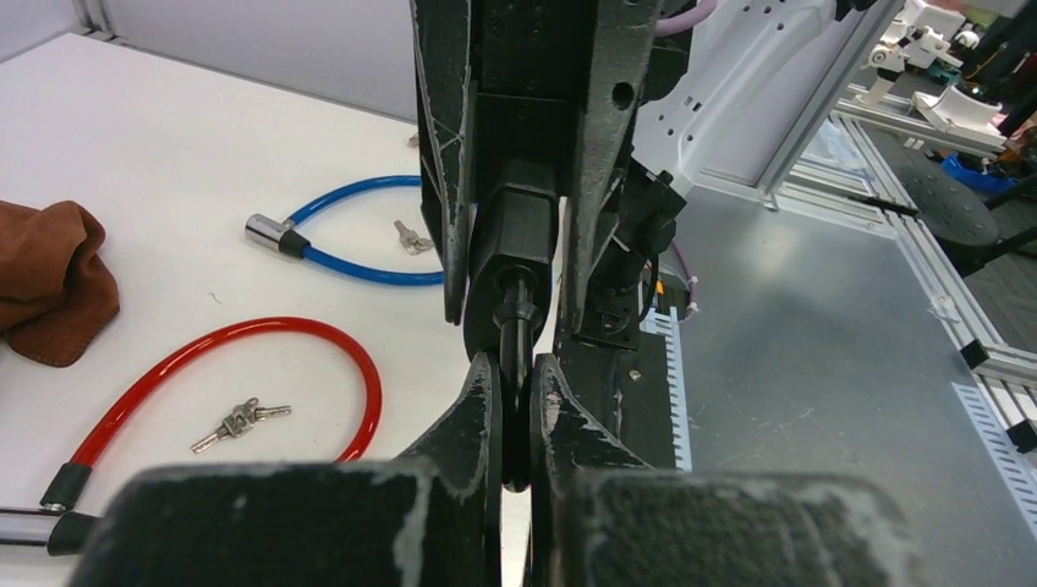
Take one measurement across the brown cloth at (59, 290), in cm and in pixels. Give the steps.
Physical size ≈ 12.7 cm
Edges: (59, 203), (59, 366)
Size in pixels = 366 - 203 = 163 px
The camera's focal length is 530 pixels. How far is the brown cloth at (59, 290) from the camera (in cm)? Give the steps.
Distance from the camera = focal length · physical size / size in pixels = 530 · 12.7 / 163 = 41.3 cm
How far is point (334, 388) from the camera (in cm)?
43.3
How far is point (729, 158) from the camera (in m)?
0.795
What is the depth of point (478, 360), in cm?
13.4
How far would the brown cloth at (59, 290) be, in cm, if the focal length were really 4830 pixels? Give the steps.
Distance from the camera = focal length · physical size / size in pixels = 4830 · 12.7 / 163 = 376.3 cm
